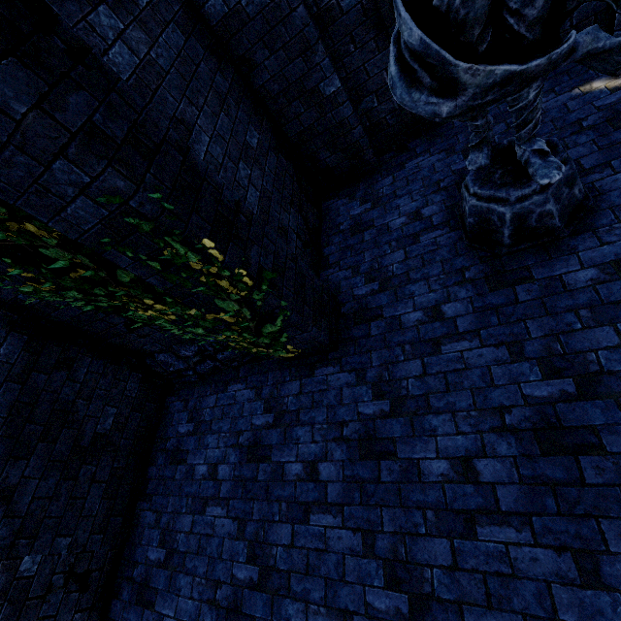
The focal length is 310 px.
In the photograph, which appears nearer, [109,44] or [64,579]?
[109,44]

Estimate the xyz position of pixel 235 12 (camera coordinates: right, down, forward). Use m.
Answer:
(-0.83, -3.29, 3.43)

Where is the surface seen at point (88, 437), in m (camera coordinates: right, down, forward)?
(-2.98, 1.70, 4.18)

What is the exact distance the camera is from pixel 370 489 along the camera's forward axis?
2887 mm

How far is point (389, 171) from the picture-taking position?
482 cm

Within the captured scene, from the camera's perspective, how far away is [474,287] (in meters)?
3.23

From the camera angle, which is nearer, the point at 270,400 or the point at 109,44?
the point at 109,44

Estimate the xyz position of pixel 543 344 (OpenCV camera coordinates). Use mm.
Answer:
(2004, 296, 2666)

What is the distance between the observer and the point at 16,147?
1.67 meters

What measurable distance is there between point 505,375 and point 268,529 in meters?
2.79

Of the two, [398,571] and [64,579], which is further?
[64,579]

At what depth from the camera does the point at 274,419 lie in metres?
3.85

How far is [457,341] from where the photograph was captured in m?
3.07

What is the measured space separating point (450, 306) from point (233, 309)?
223cm

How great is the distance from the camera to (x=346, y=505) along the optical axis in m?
2.93

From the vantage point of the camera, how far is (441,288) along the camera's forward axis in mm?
3426

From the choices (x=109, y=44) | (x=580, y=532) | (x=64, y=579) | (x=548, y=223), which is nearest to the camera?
(x=580, y=532)

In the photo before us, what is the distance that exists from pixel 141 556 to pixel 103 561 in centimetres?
48

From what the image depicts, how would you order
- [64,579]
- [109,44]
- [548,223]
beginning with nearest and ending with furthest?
[109,44]
[548,223]
[64,579]

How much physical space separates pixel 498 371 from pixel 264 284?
2197 mm

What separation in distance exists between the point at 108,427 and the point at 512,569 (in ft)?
15.9

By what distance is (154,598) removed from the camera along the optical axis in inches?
142

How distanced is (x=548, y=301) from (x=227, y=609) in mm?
4278
